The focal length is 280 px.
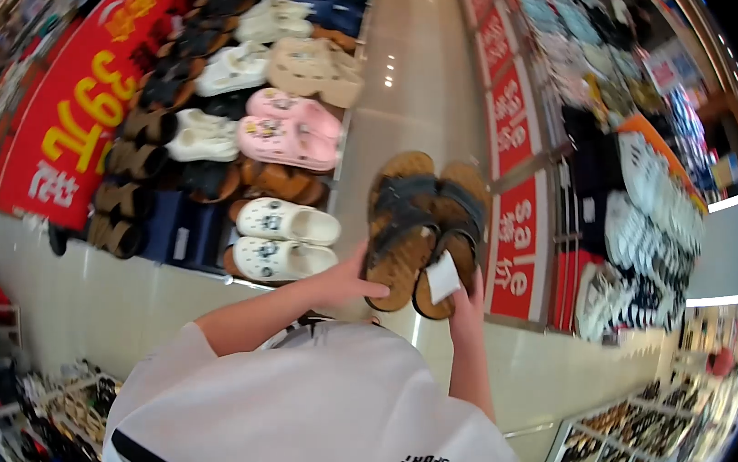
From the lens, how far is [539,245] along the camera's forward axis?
105.2cm

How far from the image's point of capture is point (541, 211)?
107.8 centimetres

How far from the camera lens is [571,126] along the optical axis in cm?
92.2

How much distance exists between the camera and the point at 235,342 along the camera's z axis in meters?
0.324

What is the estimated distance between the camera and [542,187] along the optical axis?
109.5 centimetres

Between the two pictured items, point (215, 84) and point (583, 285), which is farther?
point (583, 285)

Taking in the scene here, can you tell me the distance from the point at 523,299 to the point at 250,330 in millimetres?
1151

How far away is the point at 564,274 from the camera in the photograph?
0.884 metres

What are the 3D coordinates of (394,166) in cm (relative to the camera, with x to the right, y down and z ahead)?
(4.2, -10.8, 45.7)

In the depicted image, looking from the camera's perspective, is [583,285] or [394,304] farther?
[583,285]

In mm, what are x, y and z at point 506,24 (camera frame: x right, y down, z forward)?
(997, -1450, 1383)

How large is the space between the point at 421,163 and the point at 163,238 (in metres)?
0.609

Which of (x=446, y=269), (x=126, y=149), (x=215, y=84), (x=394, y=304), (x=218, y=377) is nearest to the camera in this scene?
(x=218, y=377)

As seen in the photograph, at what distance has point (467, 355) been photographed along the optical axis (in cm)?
42.3

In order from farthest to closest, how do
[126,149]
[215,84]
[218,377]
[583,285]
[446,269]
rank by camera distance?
[583,285]
[215,84]
[126,149]
[446,269]
[218,377]

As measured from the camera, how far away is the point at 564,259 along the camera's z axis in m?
0.900

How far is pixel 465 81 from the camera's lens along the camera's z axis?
191.1 cm

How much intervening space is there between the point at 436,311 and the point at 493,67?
6.362 feet

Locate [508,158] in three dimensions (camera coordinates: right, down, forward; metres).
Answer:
(0.792, -0.415, 1.404)

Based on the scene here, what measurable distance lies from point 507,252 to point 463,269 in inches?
40.83

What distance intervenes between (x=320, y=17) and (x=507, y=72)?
123.9cm

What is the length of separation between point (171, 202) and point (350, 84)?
1.861ft
